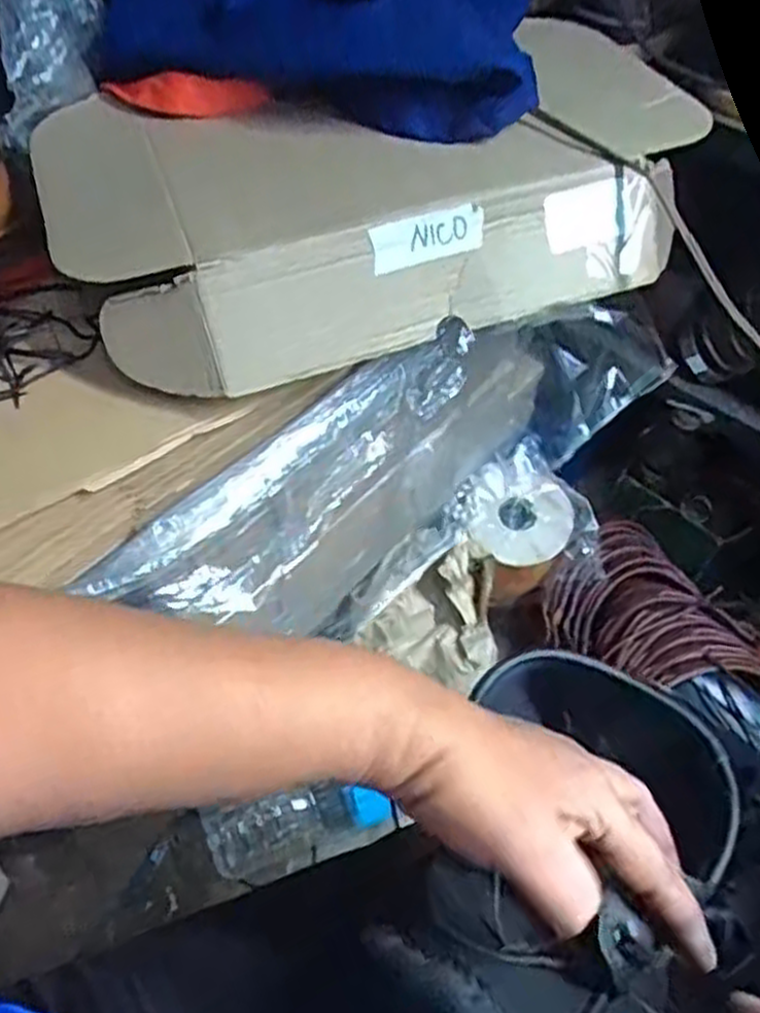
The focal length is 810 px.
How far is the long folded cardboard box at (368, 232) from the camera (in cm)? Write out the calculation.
Edges: (47, 245), (709, 130)
True span ≈ 40.0 cm
Span in the image = √((709 - 47)² + (245 - 130)²) = 672 px
Depth = focal length × true span / span in the image = 810 × 40.0 / 672 = 48.2 cm
